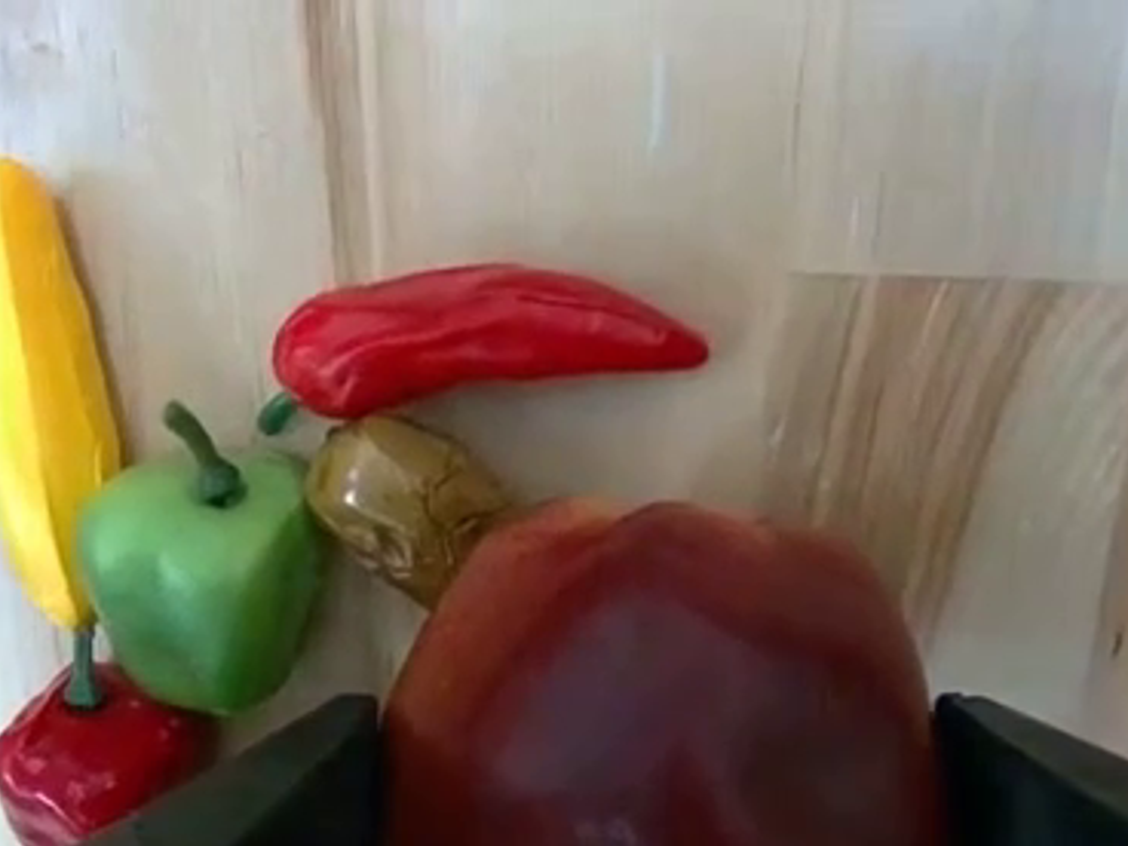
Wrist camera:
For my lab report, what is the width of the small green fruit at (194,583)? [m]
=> around 0.031 meters
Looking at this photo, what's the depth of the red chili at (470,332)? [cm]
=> around 11.9 centimeters
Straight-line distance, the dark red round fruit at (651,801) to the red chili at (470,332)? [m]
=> around 0.061 meters
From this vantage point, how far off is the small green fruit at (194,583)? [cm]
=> around 12.1 centimeters
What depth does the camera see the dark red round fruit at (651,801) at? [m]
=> around 0.088 meters
